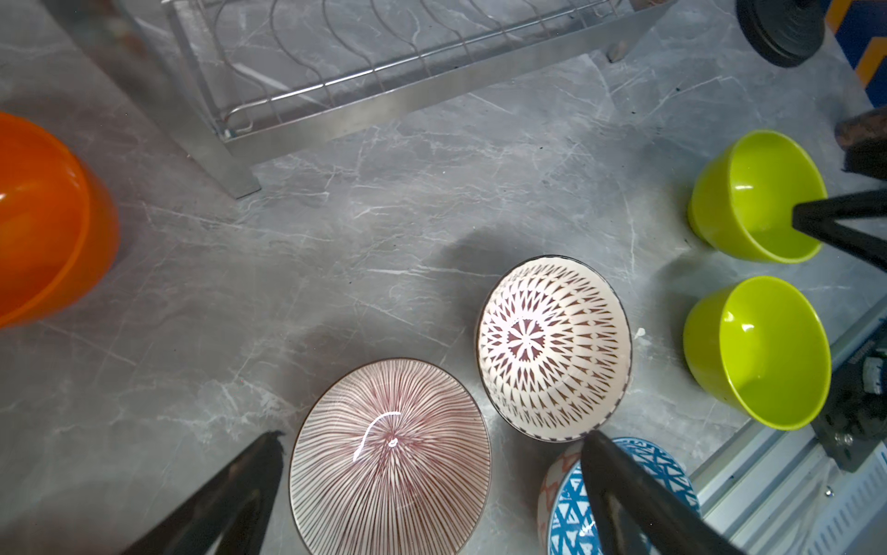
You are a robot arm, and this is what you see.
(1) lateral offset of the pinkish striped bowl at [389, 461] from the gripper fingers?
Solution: 3.1cm to the left
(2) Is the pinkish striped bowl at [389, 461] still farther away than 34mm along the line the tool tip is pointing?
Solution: yep
